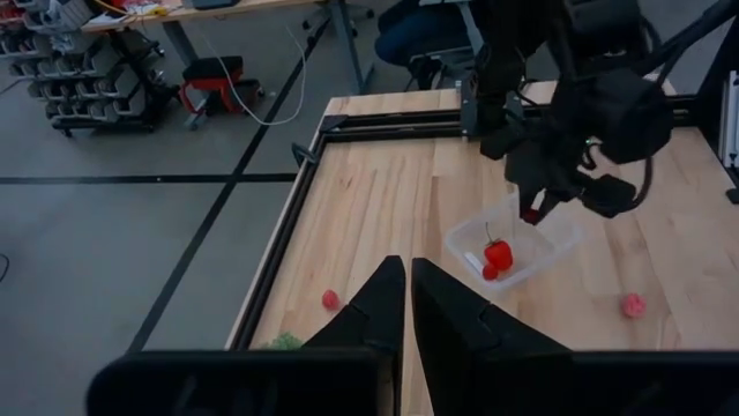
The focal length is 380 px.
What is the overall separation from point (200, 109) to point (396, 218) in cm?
267.8

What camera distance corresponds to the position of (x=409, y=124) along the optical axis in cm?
84.0

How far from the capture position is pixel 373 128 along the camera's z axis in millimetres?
854

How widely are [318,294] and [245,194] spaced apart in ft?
5.584

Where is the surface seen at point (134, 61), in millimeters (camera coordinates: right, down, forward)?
(-1820, -1146, 2833)

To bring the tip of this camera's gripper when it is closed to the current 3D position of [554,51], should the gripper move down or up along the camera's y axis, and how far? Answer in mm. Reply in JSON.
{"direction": "up", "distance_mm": 186}

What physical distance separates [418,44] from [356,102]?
1.149 metres

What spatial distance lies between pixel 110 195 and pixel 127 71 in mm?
1026

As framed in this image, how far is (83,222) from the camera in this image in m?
2.247

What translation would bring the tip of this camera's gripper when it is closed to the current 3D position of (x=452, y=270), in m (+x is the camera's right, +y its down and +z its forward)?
(0.114, 0.073, 0.473)

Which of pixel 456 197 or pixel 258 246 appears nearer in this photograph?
pixel 456 197

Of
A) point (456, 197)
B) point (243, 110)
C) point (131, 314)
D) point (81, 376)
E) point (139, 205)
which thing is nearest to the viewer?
point (456, 197)

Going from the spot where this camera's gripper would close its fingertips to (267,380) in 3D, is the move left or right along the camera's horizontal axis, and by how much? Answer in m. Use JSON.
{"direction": "left", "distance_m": 0.020}

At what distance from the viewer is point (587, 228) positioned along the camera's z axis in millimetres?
587

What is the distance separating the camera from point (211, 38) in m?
3.810

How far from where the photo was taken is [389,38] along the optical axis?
6.470 ft

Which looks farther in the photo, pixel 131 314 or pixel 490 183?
pixel 131 314

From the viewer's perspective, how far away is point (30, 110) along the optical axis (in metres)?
3.542

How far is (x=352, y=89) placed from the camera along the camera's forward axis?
2.638 metres

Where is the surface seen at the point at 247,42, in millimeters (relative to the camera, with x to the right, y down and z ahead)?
(-1243, -1690, 3711)

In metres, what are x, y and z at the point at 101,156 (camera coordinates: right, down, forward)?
(-2.024, -0.410, 2.763)

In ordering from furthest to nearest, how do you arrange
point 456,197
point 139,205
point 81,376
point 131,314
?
point 139,205 > point 131,314 > point 81,376 > point 456,197

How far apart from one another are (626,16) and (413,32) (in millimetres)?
1692

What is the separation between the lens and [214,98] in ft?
9.444

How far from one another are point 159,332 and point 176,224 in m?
0.677

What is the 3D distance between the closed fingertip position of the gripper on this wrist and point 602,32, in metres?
0.386

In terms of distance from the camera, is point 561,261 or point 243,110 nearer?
point 561,261
